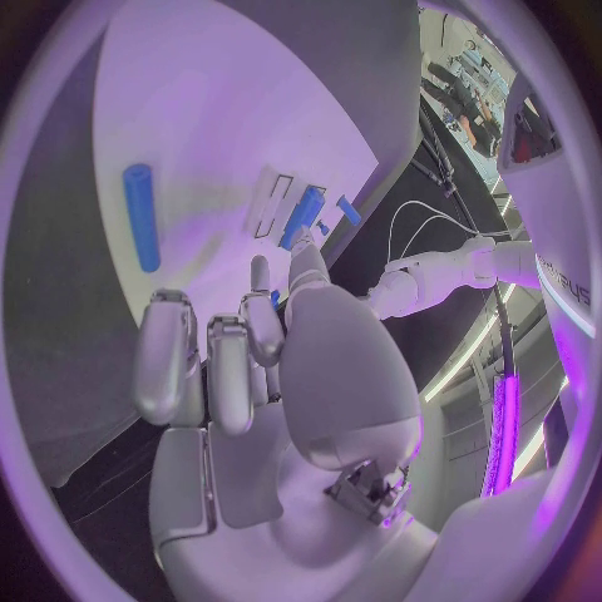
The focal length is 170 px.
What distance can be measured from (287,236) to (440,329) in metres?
1.219

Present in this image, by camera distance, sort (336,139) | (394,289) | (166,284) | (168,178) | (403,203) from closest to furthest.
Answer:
(168,178), (166,284), (336,139), (394,289), (403,203)

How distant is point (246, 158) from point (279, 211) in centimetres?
5.6

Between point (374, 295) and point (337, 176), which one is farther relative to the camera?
point (374, 295)

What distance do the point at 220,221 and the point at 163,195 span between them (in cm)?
5.0

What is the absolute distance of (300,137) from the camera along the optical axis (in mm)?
111

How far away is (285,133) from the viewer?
9.9cm

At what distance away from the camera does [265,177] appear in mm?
118

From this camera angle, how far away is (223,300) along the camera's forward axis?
8.18 inches

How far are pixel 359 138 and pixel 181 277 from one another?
233mm

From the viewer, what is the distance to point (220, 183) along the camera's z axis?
3.68 inches

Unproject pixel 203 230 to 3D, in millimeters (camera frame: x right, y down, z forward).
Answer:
(-67, -41, 110)

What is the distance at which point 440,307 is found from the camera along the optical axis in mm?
842

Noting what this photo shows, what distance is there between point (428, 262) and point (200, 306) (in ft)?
1.521

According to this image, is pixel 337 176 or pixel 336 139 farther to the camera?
pixel 337 176

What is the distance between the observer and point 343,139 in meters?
0.148

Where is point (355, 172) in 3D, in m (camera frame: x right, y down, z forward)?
(0.096, -0.163, 0.230)

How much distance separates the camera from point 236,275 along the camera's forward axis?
19.3 cm

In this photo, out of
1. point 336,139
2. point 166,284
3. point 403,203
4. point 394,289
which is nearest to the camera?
point 166,284

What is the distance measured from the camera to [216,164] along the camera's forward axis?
0.082 metres

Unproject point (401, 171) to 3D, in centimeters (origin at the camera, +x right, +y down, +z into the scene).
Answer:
(41.2, -39.9, 50.3)

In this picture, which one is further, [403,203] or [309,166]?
[403,203]

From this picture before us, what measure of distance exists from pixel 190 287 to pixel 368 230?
0.778 meters
